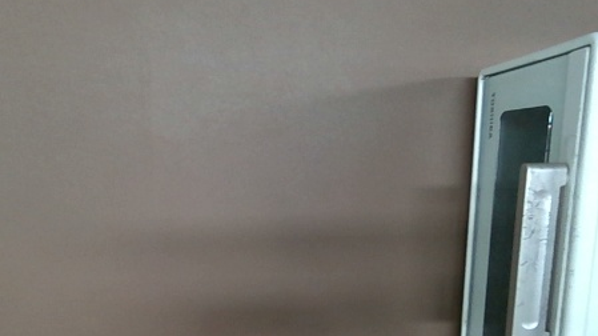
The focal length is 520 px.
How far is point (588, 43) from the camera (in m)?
0.33
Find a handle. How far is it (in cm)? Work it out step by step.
Location: (541, 182)
Endpoints: (513, 254), (552, 258)
Size in pixels = sqrt((552 - 513)^2 + (258 - 254)^2) = 39 px
Actual size ≈ 2.7 cm
Depth = focal length * actual size / size in pixels = 520 * 2.7 / 39 = 36.0 cm
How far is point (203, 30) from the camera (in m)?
0.52
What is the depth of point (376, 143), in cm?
53.2
